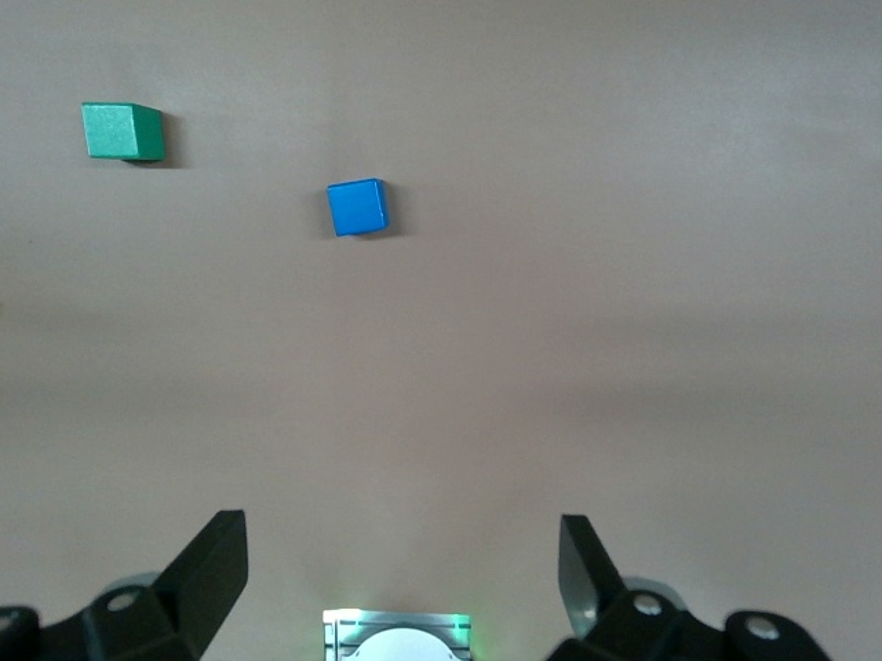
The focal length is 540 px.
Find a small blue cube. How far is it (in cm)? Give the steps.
Location: (360, 212)
Opposite edges: (332, 211), (385, 202)
Span in pixels = sqrt((385 - 332)^2 + (211 - 202)^2) = 54 px
Real span ≈ 5.3 cm
Depth = focal length * real span / span in pixels = 540 * 5.3 / 54 = 53.0 cm
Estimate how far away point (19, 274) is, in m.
0.582
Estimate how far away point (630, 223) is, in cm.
57.2
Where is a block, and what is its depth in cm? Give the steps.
Location: (124, 131)
Opposite edges: (123, 103), (123, 159)
Span in pixels = 159 - 103 = 56 px
Real span ≈ 5.0 cm
Depth = focal length * real span / span in pixels = 540 * 5.0 / 56 = 48.2 cm
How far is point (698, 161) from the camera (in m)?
0.556
